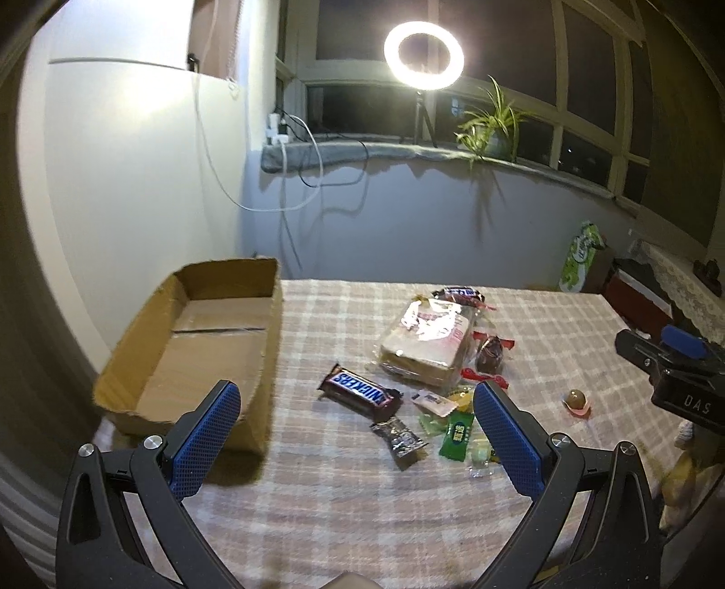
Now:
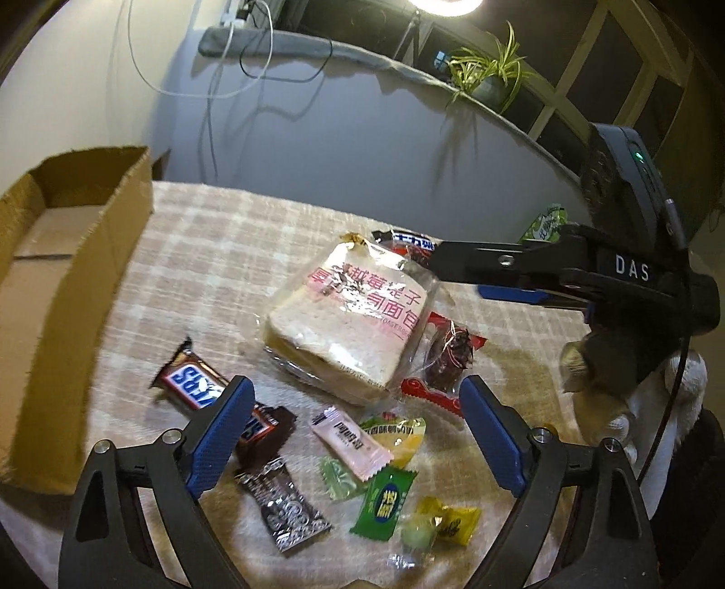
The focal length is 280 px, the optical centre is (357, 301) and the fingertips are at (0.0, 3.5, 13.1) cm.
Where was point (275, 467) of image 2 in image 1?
[394, 420]
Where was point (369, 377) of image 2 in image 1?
[441, 363]
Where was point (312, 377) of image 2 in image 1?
[409, 373]
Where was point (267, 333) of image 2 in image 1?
[381, 353]
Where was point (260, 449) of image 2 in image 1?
[385, 411]
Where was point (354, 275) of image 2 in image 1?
[423, 318]
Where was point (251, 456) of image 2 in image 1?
[380, 415]
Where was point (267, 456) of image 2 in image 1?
[389, 416]
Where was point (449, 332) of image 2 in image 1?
[486, 339]
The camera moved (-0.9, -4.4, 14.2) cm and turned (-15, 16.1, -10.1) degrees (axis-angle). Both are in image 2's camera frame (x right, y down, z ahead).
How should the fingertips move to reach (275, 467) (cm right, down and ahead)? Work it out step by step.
In image 1: (394, 420)
Lens distortion: too large to triangulate
Estimated depth ≈ 12.1 cm
Right of the camera ≈ -4.2 cm
Down from the camera ≈ 8.5 cm
Offset = (right, down, depth) − fingertips = (-4.2, 8.5, 12.1) − (0.0, 3.5, 13.1) = (-4.2, 5.0, -1.0) cm
If I closed now, would that point be between the fingertips? no
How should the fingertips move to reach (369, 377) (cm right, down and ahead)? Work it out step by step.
In image 1: (441, 363)
Lens distortion: too large to triangulate
Estimated depth ≈ 14.9 cm
Right of the camera = (x − centre x) × depth ÷ focal length = (369 − 357) × 14.9 ÷ 280 = 0.6 cm
Down from the camera = (y − centre y) × depth ÷ focal length = (377 − 301) × 14.9 ÷ 280 = 4.0 cm
Offset = (right, down, depth) − fingertips = (0.6, 4.0, 14.9) − (0.0, 3.5, 13.1) = (0.6, 0.5, 1.8) cm
If I closed now, would that point be between the fingertips? no
